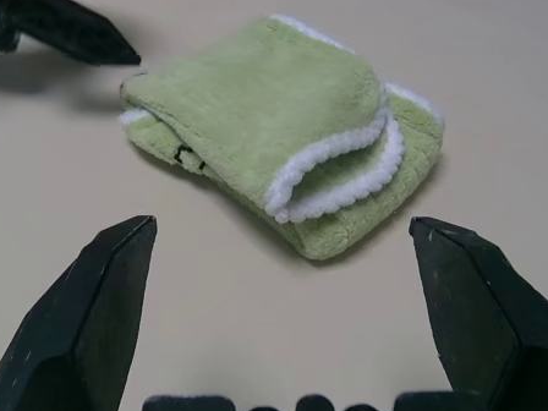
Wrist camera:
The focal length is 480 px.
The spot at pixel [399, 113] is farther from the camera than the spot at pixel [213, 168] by 37mm.
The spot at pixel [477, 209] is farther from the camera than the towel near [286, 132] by 45mm.
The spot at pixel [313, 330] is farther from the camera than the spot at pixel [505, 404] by 119mm.
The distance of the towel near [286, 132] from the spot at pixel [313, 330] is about 90mm.
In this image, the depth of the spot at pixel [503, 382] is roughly 83mm.
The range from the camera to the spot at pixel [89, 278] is 89mm.
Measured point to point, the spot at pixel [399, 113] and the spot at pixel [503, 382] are 207mm apart.
